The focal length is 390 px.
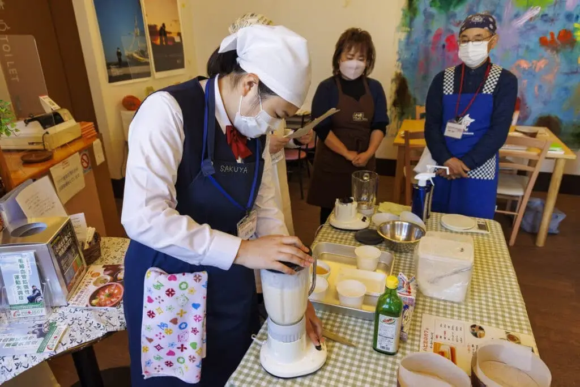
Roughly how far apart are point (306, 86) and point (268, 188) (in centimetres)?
37

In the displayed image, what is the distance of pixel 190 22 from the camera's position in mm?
4477

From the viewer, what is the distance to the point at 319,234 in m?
1.57

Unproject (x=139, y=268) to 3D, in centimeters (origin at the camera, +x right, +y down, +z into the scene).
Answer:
(-41, 21, 108)

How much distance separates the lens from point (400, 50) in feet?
12.7

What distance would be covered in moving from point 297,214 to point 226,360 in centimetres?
233

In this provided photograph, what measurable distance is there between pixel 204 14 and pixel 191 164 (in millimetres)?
4012

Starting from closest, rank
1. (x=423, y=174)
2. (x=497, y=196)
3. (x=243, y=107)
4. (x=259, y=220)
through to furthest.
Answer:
1. (x=243, y=107)
2. (x=259, y=220)
3. (x=423, y=174)
4. (x=497, y=196)

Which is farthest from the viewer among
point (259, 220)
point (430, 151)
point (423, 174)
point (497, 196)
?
point (497, 196)

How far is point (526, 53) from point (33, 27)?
413cm

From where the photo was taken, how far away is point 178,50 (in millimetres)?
4289

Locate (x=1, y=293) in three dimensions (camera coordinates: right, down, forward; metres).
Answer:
(-0.81, 0.28, 1.10)

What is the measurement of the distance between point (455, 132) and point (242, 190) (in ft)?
4.88

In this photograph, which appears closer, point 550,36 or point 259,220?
point 259,220

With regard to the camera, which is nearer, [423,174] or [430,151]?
[423,174]

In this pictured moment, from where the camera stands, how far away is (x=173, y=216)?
88cm

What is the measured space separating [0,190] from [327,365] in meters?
1.18

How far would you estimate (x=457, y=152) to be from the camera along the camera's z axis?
216 centimetres

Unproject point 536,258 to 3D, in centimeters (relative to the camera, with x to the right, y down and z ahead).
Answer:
(176, 47, 282)

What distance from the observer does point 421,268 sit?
1177mm

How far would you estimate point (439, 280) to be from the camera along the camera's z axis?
1.16m

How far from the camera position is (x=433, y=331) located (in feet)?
3.45

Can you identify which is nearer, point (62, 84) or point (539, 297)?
point (539, 297)
